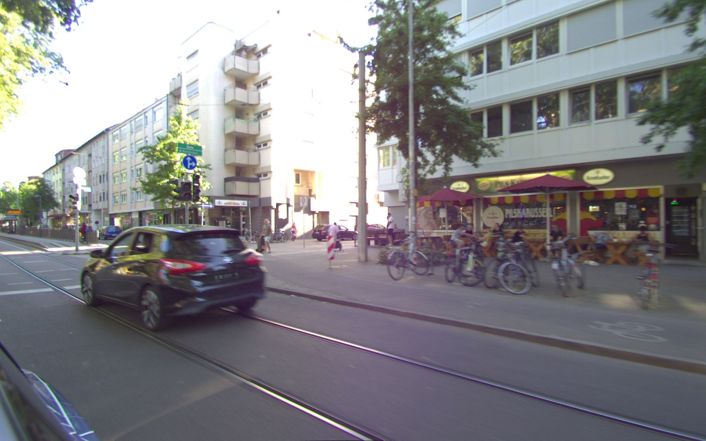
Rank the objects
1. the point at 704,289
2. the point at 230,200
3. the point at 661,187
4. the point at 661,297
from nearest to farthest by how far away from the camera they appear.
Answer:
the point at 661,297, the point at 704,289, the point at 661,187, the point at 230,200

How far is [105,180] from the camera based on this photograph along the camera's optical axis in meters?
55.2

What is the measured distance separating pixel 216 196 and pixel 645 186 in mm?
29594

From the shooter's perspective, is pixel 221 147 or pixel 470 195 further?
pixel 221 147

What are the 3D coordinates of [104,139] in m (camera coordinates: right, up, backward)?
(-37.01, 11.88, -55.97)

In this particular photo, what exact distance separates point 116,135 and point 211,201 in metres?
33.6

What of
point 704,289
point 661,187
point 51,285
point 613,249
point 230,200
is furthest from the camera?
point 230,200

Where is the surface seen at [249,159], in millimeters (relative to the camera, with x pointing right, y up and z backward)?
(-8777, 5192, -32867)

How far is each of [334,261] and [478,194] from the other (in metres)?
7.52

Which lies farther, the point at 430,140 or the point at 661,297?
the point at 430,140

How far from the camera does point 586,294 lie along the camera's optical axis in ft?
23.3

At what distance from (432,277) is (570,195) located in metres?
8.26

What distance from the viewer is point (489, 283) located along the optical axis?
26.0 ft

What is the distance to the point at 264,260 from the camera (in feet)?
16.8

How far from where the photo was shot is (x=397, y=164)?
2245 cm

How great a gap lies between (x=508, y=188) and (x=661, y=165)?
502 cm

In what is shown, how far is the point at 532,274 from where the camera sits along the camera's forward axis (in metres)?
7.79

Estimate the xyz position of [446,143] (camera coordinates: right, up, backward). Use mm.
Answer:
(3716, 2776, -13818)

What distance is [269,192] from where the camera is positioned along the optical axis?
31.9 metres

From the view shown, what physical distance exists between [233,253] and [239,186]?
28548 millimetres

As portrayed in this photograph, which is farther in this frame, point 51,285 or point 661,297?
point 51,285

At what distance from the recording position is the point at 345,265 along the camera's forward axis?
12.7 meters

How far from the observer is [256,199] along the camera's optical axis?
108ft
